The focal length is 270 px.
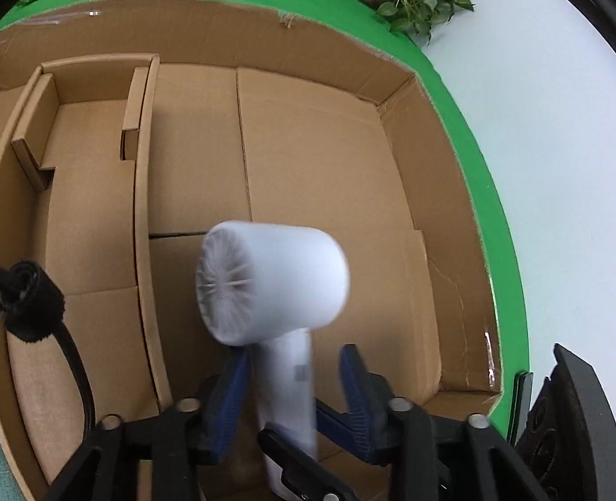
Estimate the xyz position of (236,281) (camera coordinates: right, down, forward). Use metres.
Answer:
(-0.026, 0.011, 0.095)

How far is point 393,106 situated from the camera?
0.884 ft

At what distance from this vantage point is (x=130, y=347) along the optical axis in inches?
4.73

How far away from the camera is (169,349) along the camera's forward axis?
13.1 centimetres

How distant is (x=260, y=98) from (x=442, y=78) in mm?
624

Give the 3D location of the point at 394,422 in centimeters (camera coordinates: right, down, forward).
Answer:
(2.8, 5.2, 6.9)

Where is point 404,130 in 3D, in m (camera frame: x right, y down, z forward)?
(0.104, -0.130, 0.261)

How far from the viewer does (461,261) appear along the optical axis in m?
0.22

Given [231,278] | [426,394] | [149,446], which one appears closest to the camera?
[149,446]

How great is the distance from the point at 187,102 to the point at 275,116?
2.94 inches

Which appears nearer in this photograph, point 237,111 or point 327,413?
point 327,413

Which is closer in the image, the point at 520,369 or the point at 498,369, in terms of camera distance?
the point at 498,369

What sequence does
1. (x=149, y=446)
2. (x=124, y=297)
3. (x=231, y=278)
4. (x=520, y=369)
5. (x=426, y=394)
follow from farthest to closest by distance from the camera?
1. (x=520, y=369)
2. (x=426, y=394)
3. (x=124, y=297)
4. (x=231, y=278)
5. (x=149, y=446)

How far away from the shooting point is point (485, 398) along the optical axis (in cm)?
17.3

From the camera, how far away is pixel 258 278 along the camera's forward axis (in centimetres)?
9.1

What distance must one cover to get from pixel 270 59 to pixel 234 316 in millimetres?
234

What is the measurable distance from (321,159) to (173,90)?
0.458 ft

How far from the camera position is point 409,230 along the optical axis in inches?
10.13

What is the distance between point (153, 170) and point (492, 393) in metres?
0.32

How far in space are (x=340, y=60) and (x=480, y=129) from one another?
48.1 cm

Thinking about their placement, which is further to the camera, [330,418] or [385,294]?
[385,294]

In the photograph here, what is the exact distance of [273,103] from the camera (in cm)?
21.5

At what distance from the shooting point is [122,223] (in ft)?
0.45
